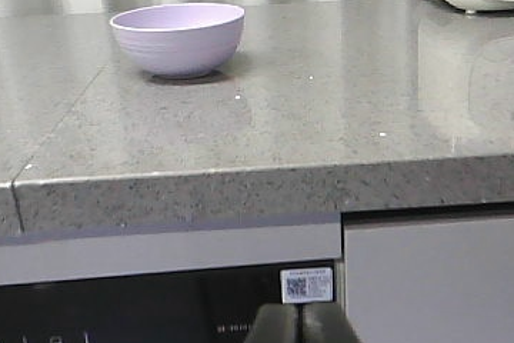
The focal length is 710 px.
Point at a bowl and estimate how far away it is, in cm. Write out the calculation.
Location: (177, 40)
Opposite edges: (117, 40), (239, 40)
Apparent size = 239 − 117 = 122 px
Actual size ≈ 11.5 cm
Distance from the camera = focal length × actual size ÷ apparent size = 710 × 11.5 ÷ 122 = 66.9 cm
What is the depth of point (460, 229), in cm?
53.4
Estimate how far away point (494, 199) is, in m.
0.51
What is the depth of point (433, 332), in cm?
57.0
